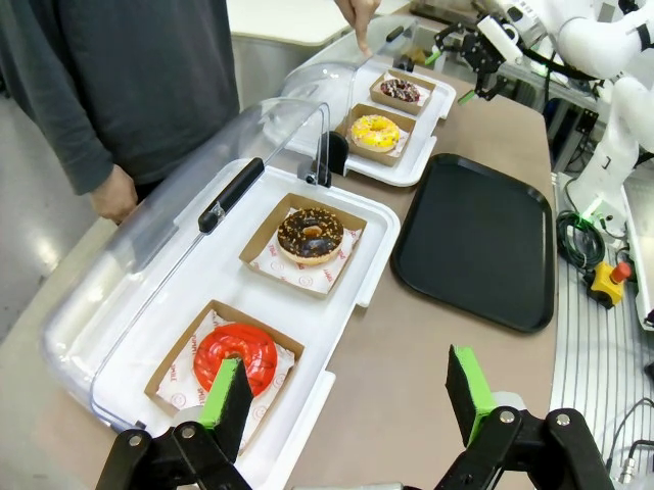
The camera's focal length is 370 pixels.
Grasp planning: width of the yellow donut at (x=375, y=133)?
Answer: Around 9.4 cm, I'd say.
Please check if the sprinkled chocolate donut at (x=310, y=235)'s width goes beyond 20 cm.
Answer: No.
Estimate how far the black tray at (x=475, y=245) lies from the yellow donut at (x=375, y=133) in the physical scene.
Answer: I get 28.5 cm.
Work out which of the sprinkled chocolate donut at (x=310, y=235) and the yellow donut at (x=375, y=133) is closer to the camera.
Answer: Should be the sprinkled chocolate donut.
